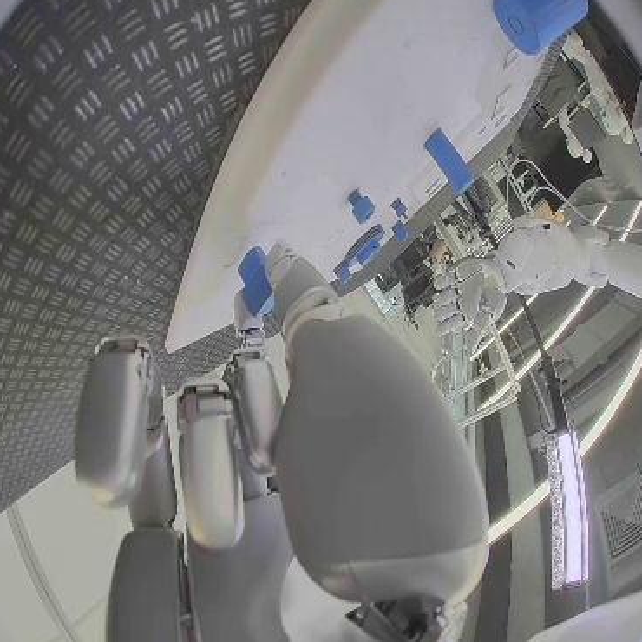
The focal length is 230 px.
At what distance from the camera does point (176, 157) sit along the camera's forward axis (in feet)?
0.22

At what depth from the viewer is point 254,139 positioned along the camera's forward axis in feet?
0.25

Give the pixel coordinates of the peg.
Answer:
(255, 276)

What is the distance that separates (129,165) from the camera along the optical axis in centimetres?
5.6

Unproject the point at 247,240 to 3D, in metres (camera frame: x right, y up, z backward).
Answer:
(-0.042, 0.038, -0.129)

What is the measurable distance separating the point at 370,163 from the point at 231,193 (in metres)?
0.08

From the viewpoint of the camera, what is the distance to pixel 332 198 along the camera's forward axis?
132 mm

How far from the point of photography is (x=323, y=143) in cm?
8.7

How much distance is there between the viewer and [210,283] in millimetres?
135

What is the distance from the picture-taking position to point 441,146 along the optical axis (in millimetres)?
138

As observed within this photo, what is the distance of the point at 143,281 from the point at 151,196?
42 mm

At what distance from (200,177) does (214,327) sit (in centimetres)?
12.8

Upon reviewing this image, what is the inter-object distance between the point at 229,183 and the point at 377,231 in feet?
0.78

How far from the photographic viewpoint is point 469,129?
0.19m

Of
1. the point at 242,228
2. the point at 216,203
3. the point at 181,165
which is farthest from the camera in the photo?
the point at 242,228

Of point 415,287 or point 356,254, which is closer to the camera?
point 356,254

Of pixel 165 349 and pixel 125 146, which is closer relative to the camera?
pixel 125 146

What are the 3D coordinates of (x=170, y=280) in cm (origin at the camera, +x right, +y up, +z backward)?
(-8.2, 2.0, -11.3)
